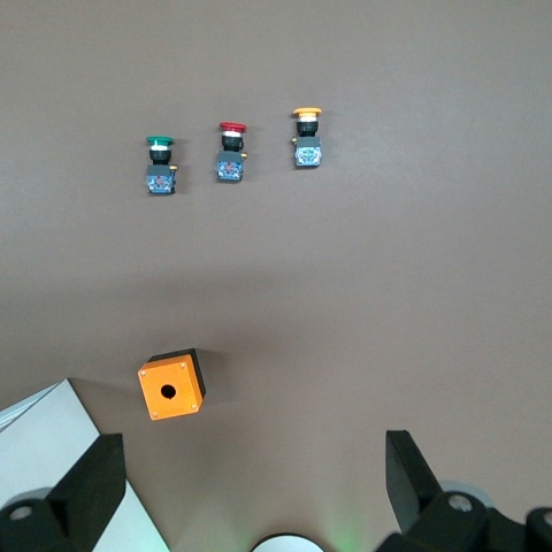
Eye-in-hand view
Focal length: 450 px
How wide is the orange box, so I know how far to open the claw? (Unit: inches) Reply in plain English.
The orange box: about 3.4 inches.
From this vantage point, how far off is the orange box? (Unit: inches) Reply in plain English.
The orange box sits about 24.9 inches away.
